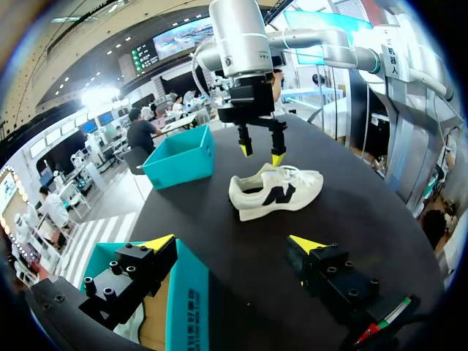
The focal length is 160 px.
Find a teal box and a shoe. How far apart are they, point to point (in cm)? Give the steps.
Teal box: pixel (183, 159), depth ≈ 60.7 cm
Shoe: pixel (288, 188), depth ≈ 39.2 cm
Difference in the image plane ≈ 36.6 cm
Depth difference = 60.7 - 39.2 = 21.5 cm
Total distance = √(difference in the image plane² + depth difference²) = √(36.6² + 21.5²) = 42.4 cm
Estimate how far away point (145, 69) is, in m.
4.84
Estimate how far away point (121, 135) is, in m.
4.42
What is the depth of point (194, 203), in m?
0.54
